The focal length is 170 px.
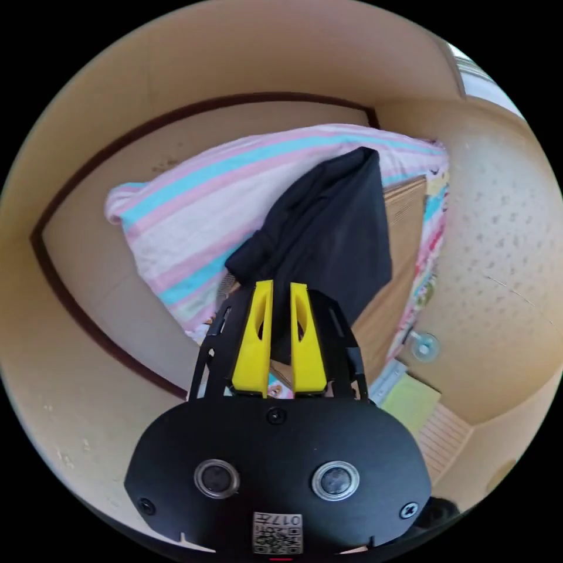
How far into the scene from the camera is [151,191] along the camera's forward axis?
0.136m

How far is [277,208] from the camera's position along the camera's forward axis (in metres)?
0.230

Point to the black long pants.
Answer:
(328, 234)

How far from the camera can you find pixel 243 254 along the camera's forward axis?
229 mm

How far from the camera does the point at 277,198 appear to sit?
0.232 m

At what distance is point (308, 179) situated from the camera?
23.2 cm
